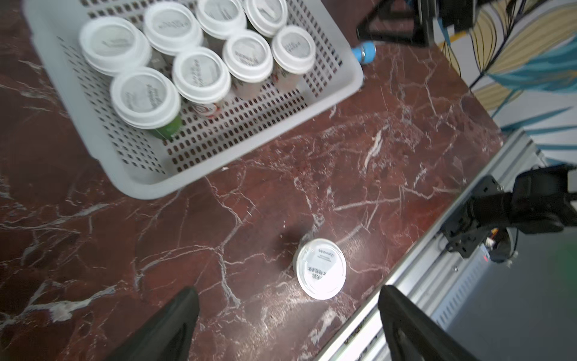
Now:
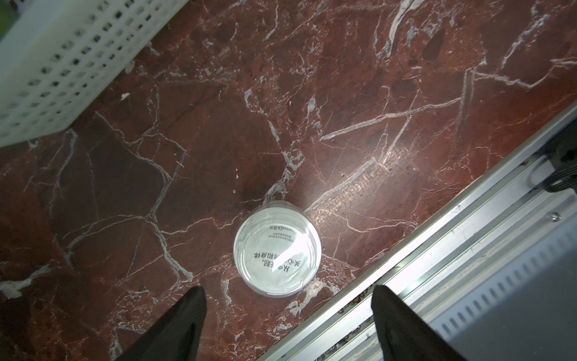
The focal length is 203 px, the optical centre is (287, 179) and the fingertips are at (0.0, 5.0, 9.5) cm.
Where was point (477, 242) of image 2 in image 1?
[422, 284]
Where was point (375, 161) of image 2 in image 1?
[363, 226]
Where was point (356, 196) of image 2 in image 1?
[353, 246]
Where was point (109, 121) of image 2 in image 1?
[210, 181]
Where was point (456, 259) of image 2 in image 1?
[414, 295]
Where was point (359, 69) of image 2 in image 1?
[351, 177]
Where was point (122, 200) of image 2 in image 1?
[202, 234]
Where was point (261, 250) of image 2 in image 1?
[312, 265]
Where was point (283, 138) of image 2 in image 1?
[313, 206]
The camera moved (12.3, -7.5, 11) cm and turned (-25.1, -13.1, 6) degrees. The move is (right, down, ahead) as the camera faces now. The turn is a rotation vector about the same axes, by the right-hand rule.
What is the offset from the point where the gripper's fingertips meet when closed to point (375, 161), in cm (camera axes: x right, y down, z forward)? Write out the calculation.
Match in image 1: (363, 226)
Lens distortion: small
Corrected for the turn = (363, 226) rotated by (25.1, 13.1, -6) degrees = (423, 123)
Shift in x = 423 - 375 = 48 px
Pixels from centre = 423 - 287 = 136 px
Depth = (focal length * move right - pixels from centre * move ahead) / shift = (203 * 12.3 - 136 * 11) / 48 = (2496.9 - 1496) / 48 = 1000.9 / 48 = 20.9 cm
Right of the camera = (x - centre x) * depth / focal length = (375 - 287) * 20.9 / 203 = 9.1 cm
Down from the camera = (y - centre y) * depth / focal length = (161 - 179) * 20.9 / 203 = -1.9 cm
Offset = (right, down, depth) - fingertips = (9.1, -1.9, 20.9) - (0.0, 5.0, 9.5) = (9.1, -6.9, 11.4) cm
Would the fingertips close on that exact spot? no
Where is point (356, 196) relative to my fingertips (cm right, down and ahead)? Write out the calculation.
Match in image 1: (353, 246)
Lens distortion: small
Corrected for the turn = (353, 246) rotated by (25.1, 13.1, -6) degrees = (409, 146)
Shift in x = 409 - 356 = 53 px
Pixels from centre = 409 - 287 = 122 px
Depth = (focal length * move right - pixels from centre * move ahead) / shift = (203 * 12.3 - 122 * 11) / 53 = (2496.9 - 1342) / 53 = 1154.9 / 53 = 21.8 cm
Right of the camera = (x - centre x) * depth / focal length = (356 - 287) * 21.8 / 203 = 7.4 cm
Down from the camera = (y - centre y) * depth / focal length = (196 - 179) * 21.8 / 203 = 1.8 cm
Offset = (right, down, depth) - fingertips = (7.4, 1.8, 21.8) - (0.0, 5.0, 9.5) = (7.4, -3.2, 12.3) cm
Would the fingertips close on that exact spot? no
